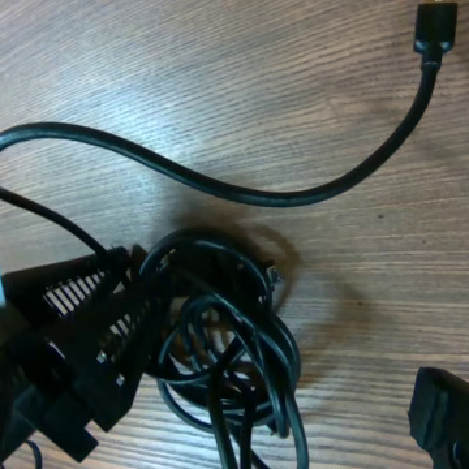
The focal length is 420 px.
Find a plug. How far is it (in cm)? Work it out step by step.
Position in the image: (433, 43)
Edge pixels: (416, 33), (453, 36)
Size in pixels = sqrt((453 - 416)^2 + (36 - 33)^2) = 37 px
Physical size: about 1.4 cm
Distance from the camera = focal length * physical size / size in pixels = 420 * 1.4 / 37 = 15.9 cm
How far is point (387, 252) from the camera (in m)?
0.209
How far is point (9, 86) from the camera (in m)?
0.316
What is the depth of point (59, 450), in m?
0.381
